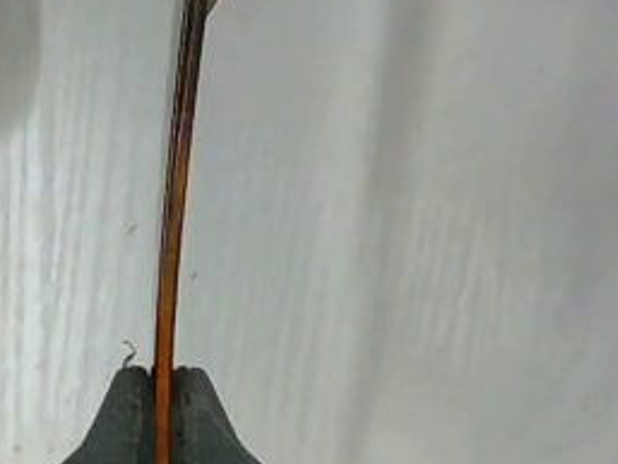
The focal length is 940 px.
The estimated depth of point [573, 299] from the camera is 0.246m.
In camera coordinates, point [73, 135] has a depth of 0.242m.
The distance from the camera to point [525, 371] is 0.249m.
The camera's distance to point [513, 438] comes out to 0.251m.
Seen from the camera, point [436, 376] lies at a depth of 0.249m.
Point [73, 253] appears at a camera distance of 0.246m.
